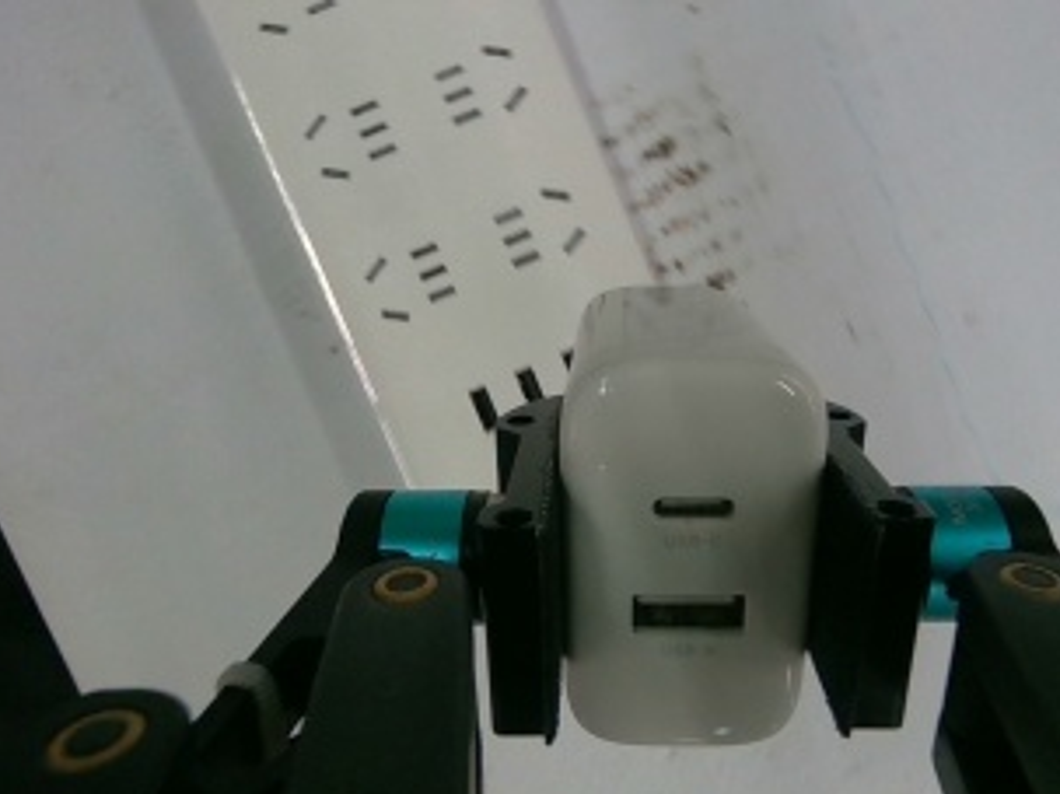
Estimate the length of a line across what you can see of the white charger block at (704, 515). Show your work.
Actual size ≈ 2.8 cm
Endpoints: (568, 515), (813, 515)
Size in pixels = 813 − 568 = 245 px
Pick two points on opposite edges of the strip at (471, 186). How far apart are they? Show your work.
Actual size ≈ 8.4 cm
Endpoints: (312, 256), (592, 135)
Size in pixels = √((592 − 312)² + (256 − 135)²) = 305 px
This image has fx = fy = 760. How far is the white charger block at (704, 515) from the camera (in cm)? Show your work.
Depth = focal length × actual size ÷ size in pixels = 760 × 2.8 ÷ 245 = 8.7 cm
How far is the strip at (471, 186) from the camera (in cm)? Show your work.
Depth = focal length × actual size ÷ size in pixels = 760 × 8.4 ÷ 305 = 20.9 cm
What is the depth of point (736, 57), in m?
0.237
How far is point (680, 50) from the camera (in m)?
0.236
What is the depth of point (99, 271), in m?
0.236
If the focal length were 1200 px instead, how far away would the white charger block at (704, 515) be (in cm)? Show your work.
Depth = focal length × actual size ÷ size in pixels = 1200 × 2.8 ÷ 245 = 13.7 cm
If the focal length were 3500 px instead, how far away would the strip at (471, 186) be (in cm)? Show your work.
Depth = focal length × actual size ÷ size in pixels = 3500 × 8.4 ÷ 305 = 96.4 cm
